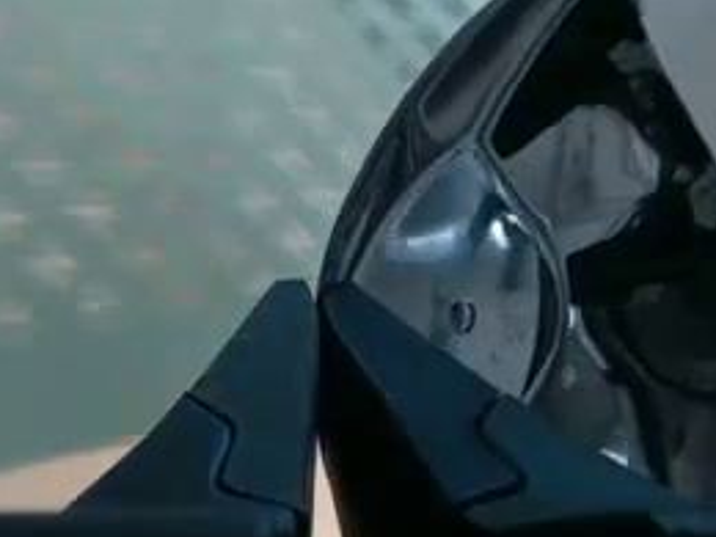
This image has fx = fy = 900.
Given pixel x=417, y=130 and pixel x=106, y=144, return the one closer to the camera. pixel x=417, y=130
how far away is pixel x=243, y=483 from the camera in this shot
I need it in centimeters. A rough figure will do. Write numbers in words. six centimetres
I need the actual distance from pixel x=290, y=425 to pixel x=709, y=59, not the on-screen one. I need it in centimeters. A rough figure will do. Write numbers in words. two hundred twenty-one centimetres
